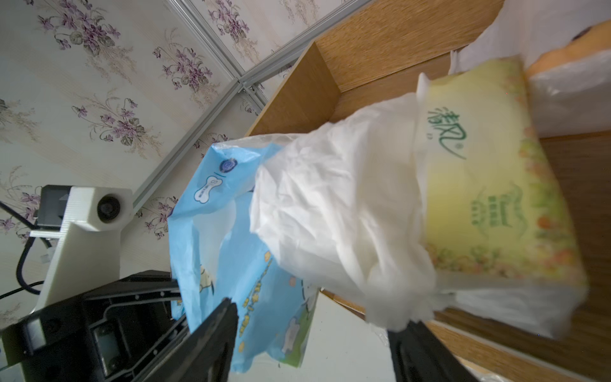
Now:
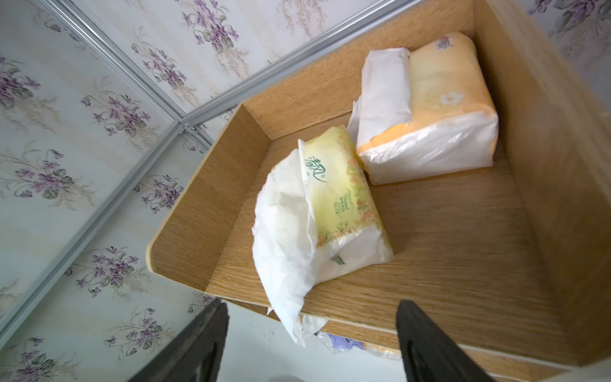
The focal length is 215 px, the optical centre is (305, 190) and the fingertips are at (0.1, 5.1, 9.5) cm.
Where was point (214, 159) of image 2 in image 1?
[280, 104]
